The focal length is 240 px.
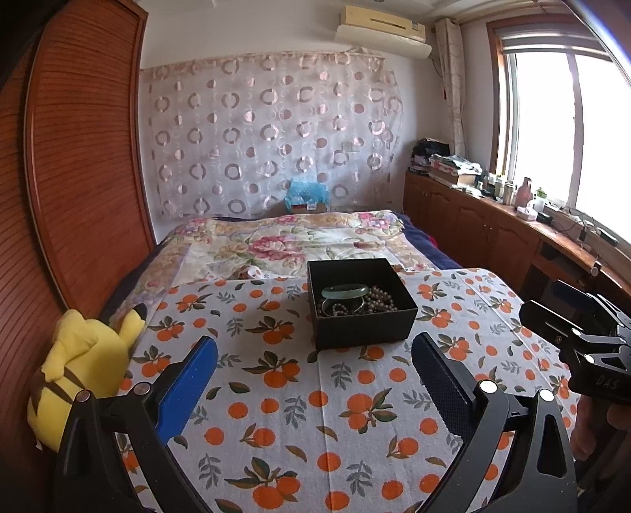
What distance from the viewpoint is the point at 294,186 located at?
2.061 m

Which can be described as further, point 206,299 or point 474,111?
point 474,111

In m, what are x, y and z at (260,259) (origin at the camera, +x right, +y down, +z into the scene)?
(-0.245, -0.043, 1.070)

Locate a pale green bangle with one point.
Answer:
(345,292)

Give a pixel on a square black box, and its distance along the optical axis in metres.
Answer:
(364, 330), 0.282 metres

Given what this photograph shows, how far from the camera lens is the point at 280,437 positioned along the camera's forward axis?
19.4 centimetres

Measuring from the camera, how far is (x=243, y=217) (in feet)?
6.906

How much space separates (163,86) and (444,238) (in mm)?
2715

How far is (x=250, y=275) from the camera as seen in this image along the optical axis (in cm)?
73.3

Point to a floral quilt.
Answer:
(299, 241)

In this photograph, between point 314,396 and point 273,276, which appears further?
point 273,276

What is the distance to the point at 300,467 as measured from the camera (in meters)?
0.167

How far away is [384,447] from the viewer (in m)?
0.182

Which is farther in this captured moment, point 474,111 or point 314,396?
point 474,111

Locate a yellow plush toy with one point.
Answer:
[84, 369]

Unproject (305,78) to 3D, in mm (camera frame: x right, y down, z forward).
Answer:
(-85, -1583, 1571)

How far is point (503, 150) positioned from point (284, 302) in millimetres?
2122

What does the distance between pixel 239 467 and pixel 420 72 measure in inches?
108.76

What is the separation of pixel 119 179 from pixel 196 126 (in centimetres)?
115.1

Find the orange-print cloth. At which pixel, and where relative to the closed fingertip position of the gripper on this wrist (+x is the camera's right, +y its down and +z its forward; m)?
[284, 395], offset (-0.034, 0.103, 0.108)

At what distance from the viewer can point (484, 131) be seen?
4.676 ft

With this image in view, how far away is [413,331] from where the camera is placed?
1.041 feet
